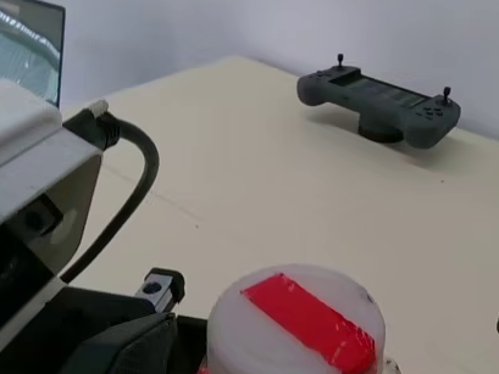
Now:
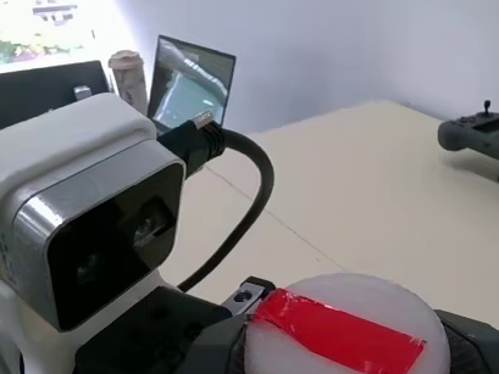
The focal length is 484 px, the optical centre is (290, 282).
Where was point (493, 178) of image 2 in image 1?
[353, 130]
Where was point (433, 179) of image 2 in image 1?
[298, 135]
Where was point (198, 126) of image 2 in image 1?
moved
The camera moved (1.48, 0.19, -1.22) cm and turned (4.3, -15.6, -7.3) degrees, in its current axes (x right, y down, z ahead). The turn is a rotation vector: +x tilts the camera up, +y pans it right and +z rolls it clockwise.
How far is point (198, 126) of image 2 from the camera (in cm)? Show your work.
In image 1: it moved, so can't triangulate
Depth ≈ 15.4 cm
